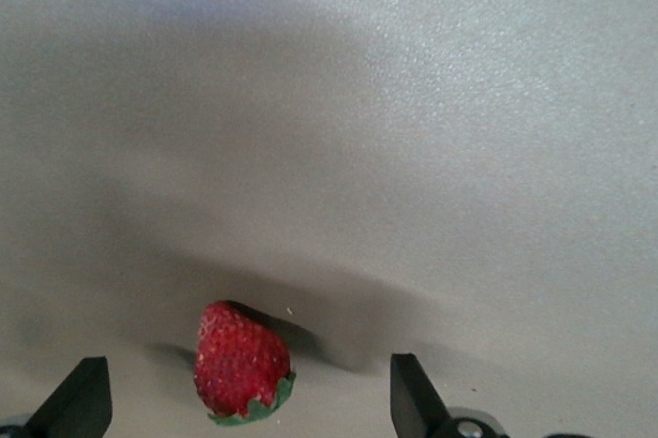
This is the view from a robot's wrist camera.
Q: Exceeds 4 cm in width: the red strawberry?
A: No.
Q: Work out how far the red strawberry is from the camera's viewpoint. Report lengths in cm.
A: Around 13.4 cm.
